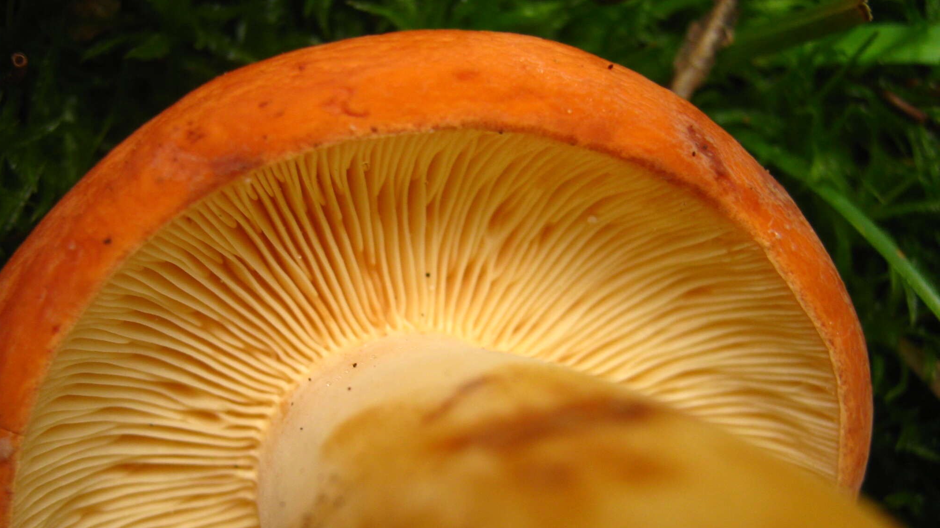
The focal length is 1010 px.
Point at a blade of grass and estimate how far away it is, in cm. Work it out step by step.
Position in the image: (800, 28)
Opposite edges: (718, 56), (868, 3)
Apparent size = √((868 − 718)² + (56 − 3)²) = 159 px
Real size ≈ 1.4 cm
Distance from the camera = focal length × real size / apparent size = 1010 × 1.4 / 159 = 8.9 cm
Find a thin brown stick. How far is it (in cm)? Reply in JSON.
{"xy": [704, 44], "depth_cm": 9.3}
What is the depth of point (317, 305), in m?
0.069
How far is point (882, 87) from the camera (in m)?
0.096
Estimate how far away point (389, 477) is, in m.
0.060
